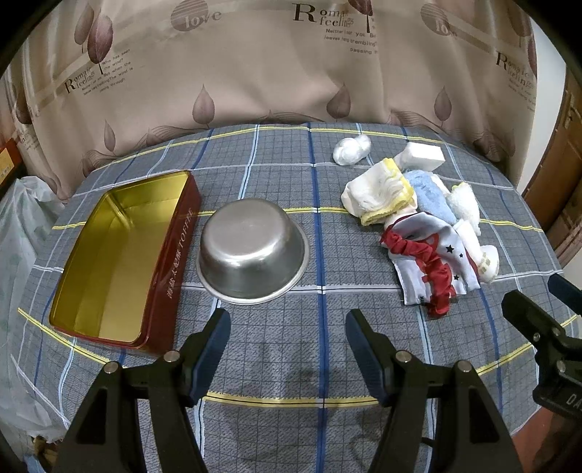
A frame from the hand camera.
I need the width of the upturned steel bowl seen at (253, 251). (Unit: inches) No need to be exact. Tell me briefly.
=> 4 inches or so.
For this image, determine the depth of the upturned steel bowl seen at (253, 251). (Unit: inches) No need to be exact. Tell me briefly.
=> 8 inches.
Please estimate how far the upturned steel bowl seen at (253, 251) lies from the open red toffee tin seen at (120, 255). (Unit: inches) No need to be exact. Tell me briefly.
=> 8 inches or so.
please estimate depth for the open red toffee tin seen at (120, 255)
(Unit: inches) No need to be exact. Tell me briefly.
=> About 10 inches.
